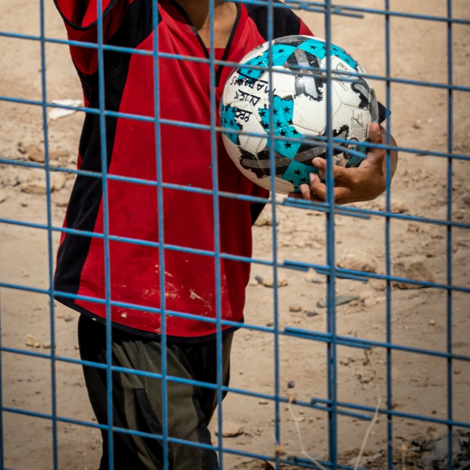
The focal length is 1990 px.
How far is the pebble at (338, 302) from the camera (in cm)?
759.8
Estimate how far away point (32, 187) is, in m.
9.070
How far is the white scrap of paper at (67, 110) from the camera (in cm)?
1013.3
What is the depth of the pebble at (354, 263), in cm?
806.2
